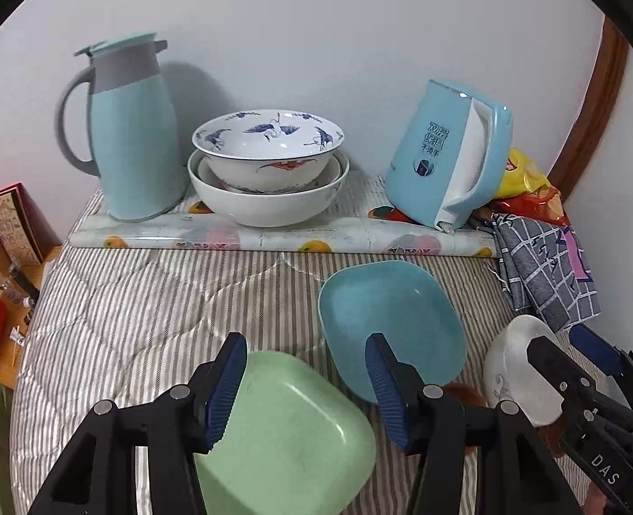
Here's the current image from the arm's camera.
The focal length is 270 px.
Operator: At what distance from the camera does the surface at (214, 222) appear? Tell me briefly.
Robot: The depth is 30.9 cm.
Operator: Depth of the surface at (298, 176) from the viewer? Tell me briefly.
Robot: About 27.5 cm from the camera.
Operator: Tell me the distance from the viewpoint to the surface at (166, 221). Tell me briefly.
Robot: The surface at (166, 221) sits about 30.6 cm away.
Operator: Given the surface at (239, 286) and the surface at (475, 248), return the one farther from the camera. Tell me briefly.
Robot: I'd go with the surface at (475, 248).
Operator: Checking: how far is the surface at (516, 377) from my camera right now? Tell me briefly.
Robot: I'd say 18.3 cm.
Operator: In this photo, does the surface at (233, 413) lie less than 31 cm from the point the shot was taken from? Yes or no?
Robot: yes
